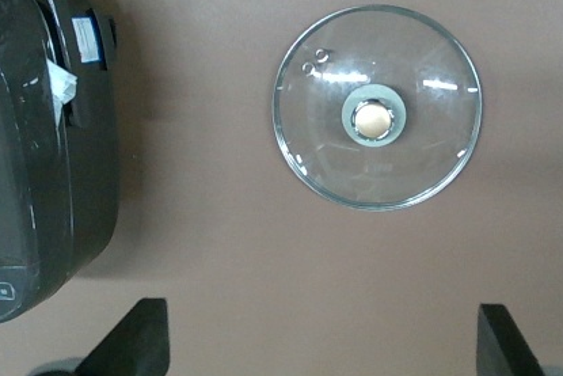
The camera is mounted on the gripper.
The distance separating the lid near column 377, row 94 from the fingertips is 16.6 inches.
